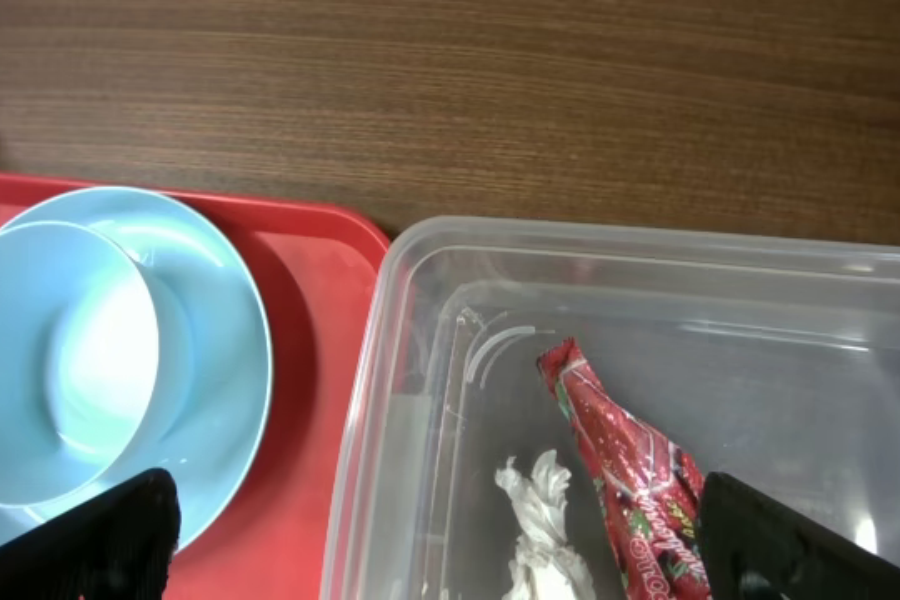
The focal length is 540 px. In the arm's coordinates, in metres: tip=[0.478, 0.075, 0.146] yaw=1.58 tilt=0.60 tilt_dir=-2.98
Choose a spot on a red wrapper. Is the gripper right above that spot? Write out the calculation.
Red wrapper: pixel (644, 472)
Where the gripper would land: (472, 432)
Offset right in the image ≈ 0.069 m
Offset up in the image ≈ -0.014 m
Image right, in the arm's axes = (cos(yaw), sin(yaw)) = (cos(1.58), sin(1.58)) = (-0.009, 1.000)
Image up, in the arm's axes = (-sin(yaw), cos(yaw)) = (-1.000, -0.009)
Move = offset right · image right + offset up · image up = 0.069 · (-0.009, 1.000) + (-0.014) · (-1.000, -0.009) = (0.013, 0.069) m
Target = tip + move = (0.478, 0.075) + (0.013, 0.069) = (0.491, 0.144) m
Length of the move = √(0.013² + 0.069²) = 0.070 m
Lined up (within 0.02 m)? 0.070 ≥ 0.02, so no
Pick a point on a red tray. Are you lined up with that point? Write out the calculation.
Red tray: pixel (310, 244)
Where the gripper would land: (472, 432)
Offset right in the image ≈ -0.079 m
Offset up in the image ≈ 0.089 m
Image right, in the arm's axes = (cos(yaw), sin(yaw)) = (cos(1.58), sin(1.58)) = (-0.009, 1.000)
Image up, in the arm's axes = (-sin(yaw), cos(yaw)) = (-1.000, -0.009)
Move = offset right · image right + offset up · image up = -0.079 · (-0.009, 1.000) + 0.089 · (-1.000, -0.009) = (-0.088, -0.080) m
Target = tip + move = (0.478, 0.075) + (-0.088, -0.080) = (0.390, -0.005) m
Length of the move = √((-0.088)² + (-0.080)²) = 0.119 m
Lined up (within 0.02 m)? 0.119 ≥ 0.02, so no
